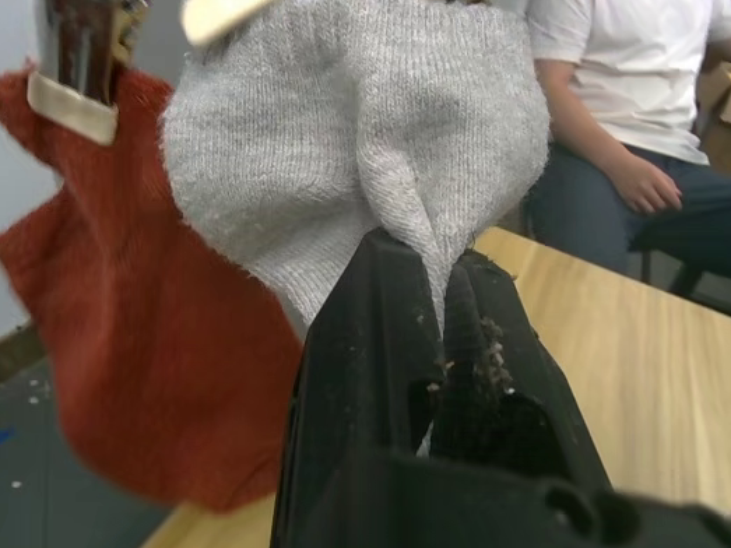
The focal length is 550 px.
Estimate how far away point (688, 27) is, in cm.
101.0
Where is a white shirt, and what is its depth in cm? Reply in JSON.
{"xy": [628, 13], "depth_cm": 97.1}
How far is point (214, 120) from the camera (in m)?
0.102
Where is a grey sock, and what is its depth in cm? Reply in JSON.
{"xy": [358, 111], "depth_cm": 9.4}
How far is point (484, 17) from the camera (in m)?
0.103
